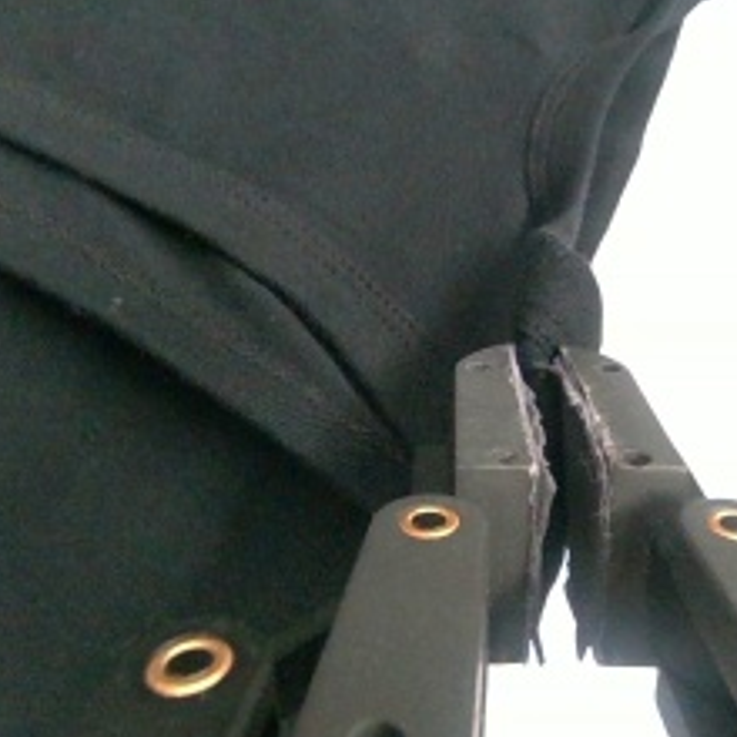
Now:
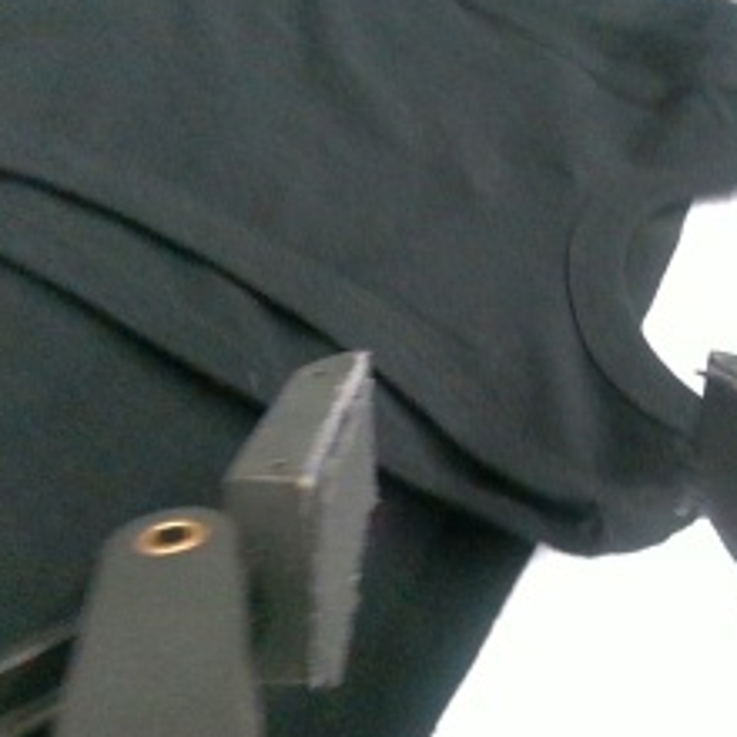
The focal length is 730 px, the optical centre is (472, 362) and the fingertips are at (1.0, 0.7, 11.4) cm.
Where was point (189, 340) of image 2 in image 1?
[52, 264]
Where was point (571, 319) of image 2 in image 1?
[528, 213]
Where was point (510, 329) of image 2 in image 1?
[453, 233]
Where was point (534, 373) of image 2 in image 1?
[477, 290]
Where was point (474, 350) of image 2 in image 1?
[406, 264]
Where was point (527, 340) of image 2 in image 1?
[473, 244]
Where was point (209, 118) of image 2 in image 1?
out of view
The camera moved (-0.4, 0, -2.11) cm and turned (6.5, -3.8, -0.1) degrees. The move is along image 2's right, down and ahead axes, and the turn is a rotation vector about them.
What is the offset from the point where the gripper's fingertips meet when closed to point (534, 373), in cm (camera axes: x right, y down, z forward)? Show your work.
Match in image 1: (477, 290)
Lens distortion: small
Without the rotation = (477, 290) rotated by (-6.5, 3.8, 0.1) degrees = (525, 373)
Disparity in x = 525 - 534 = -9 px, too small to triangulate
Estimated depth ~ 17.7 cm
Right of the camera = (x - centre x) * depth / focal length = (534 - 472) * 17.7 / 730 = 1.5 cm
Down from the camera = (y - centre y) * depth / focal length = (373 - 362) * 17.7 / 730 = 0.3 cm
From the fingertips = (right, down, depth) - fingertips = (1.5, 0.3, 17.7) - (1.0, 0.7, 11.4) = (0.5, -0.4, 6.3) cm
If I closed now, would that point be between the fingertips? no
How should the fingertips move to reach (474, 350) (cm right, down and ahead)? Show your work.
Match in image 1: (406, 264)
Lens distortion: small
Without the rotation = (406, 264) rotated by (-6.5, 3.8, 0.1) degrees = (455, 348)
Disparity in x = 455 - 474 = -19 px
Pixels from centre = 455 - 472 = -17 px
Depth = (focal length * move right - pixels from centre * move ahead) / disparity = (730 * (-0.4) - (-17) * (-2.11)) / (-19) = (-292 - 35.87) / (-19) = -327.87 / (-19) = 17.3 cm
Right of the camera = (x - centre x) * depth / focal length = (474 - 472) * 17.3 / 730 = 0.0 cm
Down from the camera = (y - centre y) * depth / focal length = (350 - 362) * 17.3 / 730 = -0.3 cm
From the fingertips = (right, down, depth) - fingertips = (0.0, -0.3, 17.3) - (1.0, 0.7, 11.4) = (-1.0, -1.0, 5.9) cm
If I closed now, would that point be between the fingertips? no
